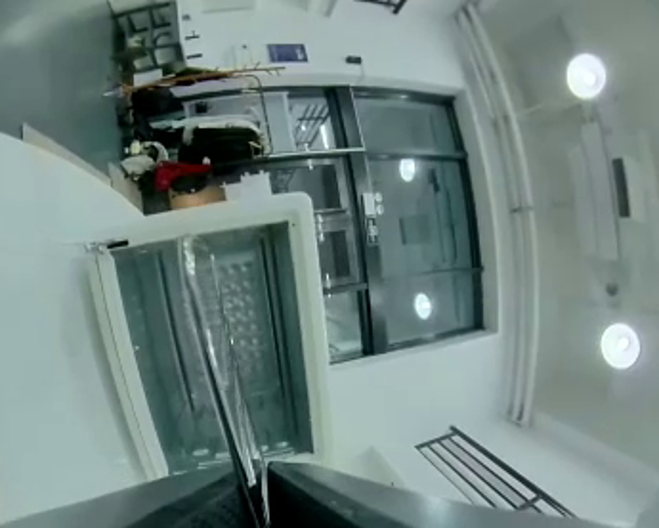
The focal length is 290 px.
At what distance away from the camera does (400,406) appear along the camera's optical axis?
3425 millimetres

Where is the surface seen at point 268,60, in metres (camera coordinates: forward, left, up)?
(2.985, 0.562, 2.307)

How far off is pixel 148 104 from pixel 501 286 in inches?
195.04

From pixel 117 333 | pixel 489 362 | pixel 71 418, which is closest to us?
pixel 71 418

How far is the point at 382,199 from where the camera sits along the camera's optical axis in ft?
12.422

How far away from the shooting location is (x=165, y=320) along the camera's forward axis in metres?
0.447

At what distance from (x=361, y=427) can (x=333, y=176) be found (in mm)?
3054

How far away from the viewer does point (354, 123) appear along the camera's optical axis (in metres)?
3.585

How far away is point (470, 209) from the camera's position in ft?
14.007

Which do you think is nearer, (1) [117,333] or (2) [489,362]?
(1) [117,333]

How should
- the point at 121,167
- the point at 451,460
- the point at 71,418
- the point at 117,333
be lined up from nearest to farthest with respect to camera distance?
the point at 71,418 < the point at 117,333 < the point at 121,167 < the point at 451,460

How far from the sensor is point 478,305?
14.160ft

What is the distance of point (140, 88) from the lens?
8.175 feet

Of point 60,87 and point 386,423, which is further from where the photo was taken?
point 386,423

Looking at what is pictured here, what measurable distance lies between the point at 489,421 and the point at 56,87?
613.9 centimetres

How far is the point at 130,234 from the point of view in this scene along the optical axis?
26.6 cm

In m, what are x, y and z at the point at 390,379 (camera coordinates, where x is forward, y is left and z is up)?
(3.388, -0.790, -1.374)

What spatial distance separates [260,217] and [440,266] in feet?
13.449

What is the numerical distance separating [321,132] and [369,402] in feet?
10.878

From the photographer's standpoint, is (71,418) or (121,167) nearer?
(71,418)

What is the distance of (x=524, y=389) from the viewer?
384.8cm

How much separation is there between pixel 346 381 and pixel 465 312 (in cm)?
218.1

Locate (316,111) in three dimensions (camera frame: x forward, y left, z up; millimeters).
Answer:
(3545, 105, 1891)
